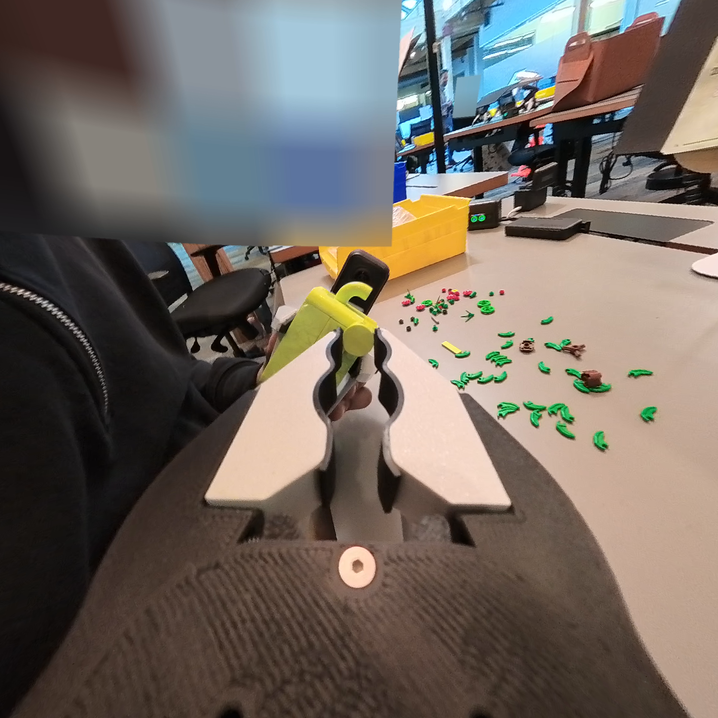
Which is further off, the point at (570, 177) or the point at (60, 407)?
the point at (570, 177)
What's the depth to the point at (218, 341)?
51.1 in
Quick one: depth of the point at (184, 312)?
49.4 in
